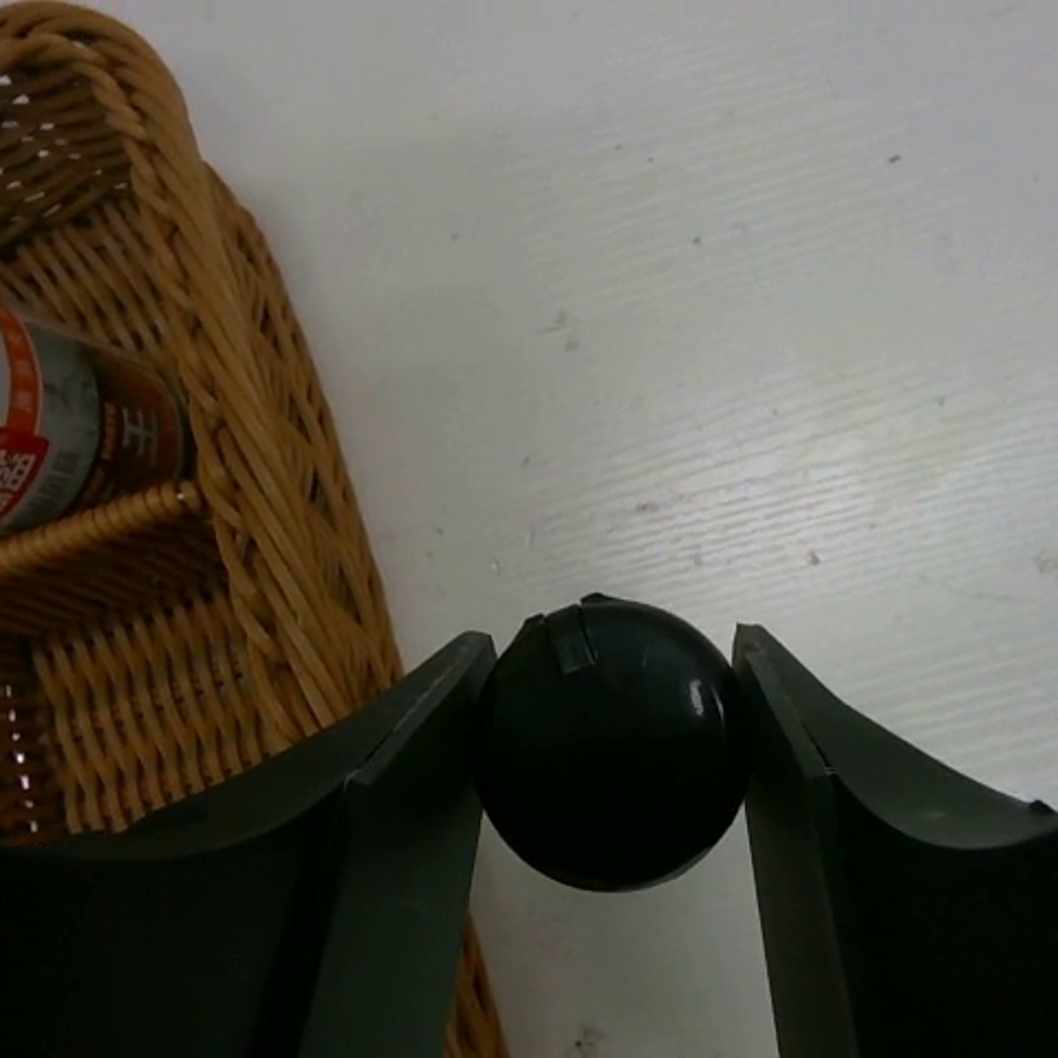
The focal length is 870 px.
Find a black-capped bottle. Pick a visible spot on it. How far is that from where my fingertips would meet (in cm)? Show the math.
Where the fingertips would meet: at (613, 649), depth ~ 14.9 cm
Black-capped bottle: at (607, 739), depth ~ 12.5 cm
Forward = object depth - fingertip depth = 12.5 - 14.9 = -2.4 cm
Right of the fingertips ~ 0.0 cm
Down from the fingertips ~ 1.0 cm
Distance = sqrt(forward**2 + right**2 + down**2) = sqrt((-2.4)**2 + 0.0**2 + 1.0**2) = 2.6 cm
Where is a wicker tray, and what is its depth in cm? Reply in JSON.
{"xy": [267, 508], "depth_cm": 17.7}
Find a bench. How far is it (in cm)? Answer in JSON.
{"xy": [926, 331], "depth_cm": 24.0}
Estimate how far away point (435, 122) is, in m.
0.26
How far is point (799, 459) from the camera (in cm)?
23.7
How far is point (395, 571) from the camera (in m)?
0.24
